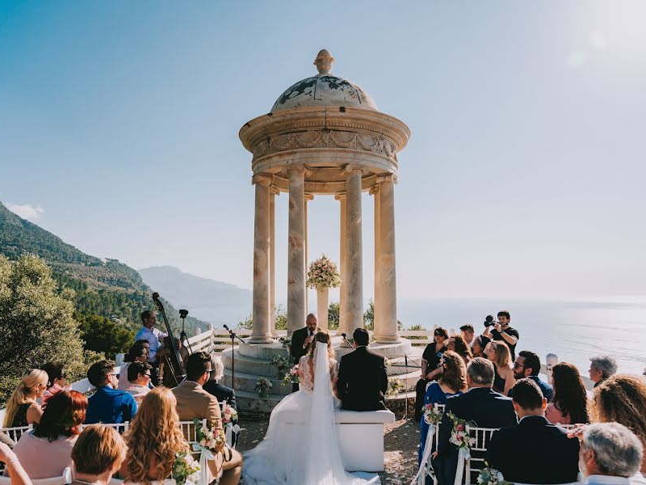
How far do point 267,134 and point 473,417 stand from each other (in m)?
13.9

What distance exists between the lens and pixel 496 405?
6287 mm

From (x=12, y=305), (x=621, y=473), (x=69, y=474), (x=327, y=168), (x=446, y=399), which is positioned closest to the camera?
(x=621, y=473)

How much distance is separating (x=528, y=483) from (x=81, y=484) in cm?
463

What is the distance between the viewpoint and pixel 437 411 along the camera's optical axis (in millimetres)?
6879

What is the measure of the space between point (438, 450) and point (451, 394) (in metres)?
1.01

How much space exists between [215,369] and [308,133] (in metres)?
11.1

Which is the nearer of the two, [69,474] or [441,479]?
[69,474]

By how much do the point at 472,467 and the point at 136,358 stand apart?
746cm

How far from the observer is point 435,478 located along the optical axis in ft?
24.0

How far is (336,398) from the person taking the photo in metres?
9.54

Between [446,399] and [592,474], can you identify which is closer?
[592,474]

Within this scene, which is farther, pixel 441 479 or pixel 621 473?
pixel 441 479

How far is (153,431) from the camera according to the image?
4620 mm

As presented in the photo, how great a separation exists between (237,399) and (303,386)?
5.39m

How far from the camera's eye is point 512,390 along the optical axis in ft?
17.5

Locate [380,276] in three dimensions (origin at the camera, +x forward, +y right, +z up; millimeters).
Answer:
(17692, 2419, -1395)

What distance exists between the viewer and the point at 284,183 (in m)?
21.3

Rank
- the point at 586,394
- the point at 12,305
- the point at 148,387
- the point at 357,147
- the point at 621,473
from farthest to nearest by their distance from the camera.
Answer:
the point at 12,305
the point at 357,147
the point at 148,387
the point at 586,394
the point at 621,473

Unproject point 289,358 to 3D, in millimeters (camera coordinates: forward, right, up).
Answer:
(14783, -1175, -4056)

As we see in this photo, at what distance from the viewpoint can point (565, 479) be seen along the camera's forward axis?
16.1 feet

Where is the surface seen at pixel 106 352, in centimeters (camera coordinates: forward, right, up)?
(6320, -3249, -1642)

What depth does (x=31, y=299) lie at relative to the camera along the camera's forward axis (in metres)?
35.0
